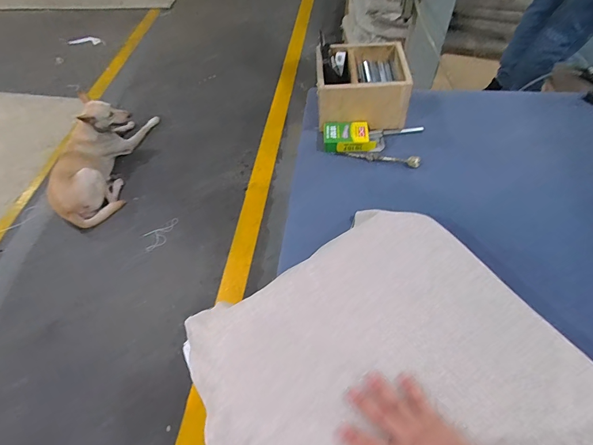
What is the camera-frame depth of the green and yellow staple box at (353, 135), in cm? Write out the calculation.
Edge pixels: (323, 143), (375, 141)
True size across the line of sight ~ 13.3 cm
Apparent size = sqrt((375 - 323)**2 + (143 - 141)**2) = 52 px
Focal length ~ 350 px
Distance from the camera = focal length * true size / apparent size = 350 * 13.3 / 52 = 89.5 cm
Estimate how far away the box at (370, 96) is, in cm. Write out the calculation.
Edge pixels: (316, 84), (413, 84)
True size across the line of sight ~ 25.2 cm
Apparent size = 413 - 316 = 97 px
Distance from the camera = focal length * true size / apparent size = 350 * 25.2 / 97 = 90.9 cm
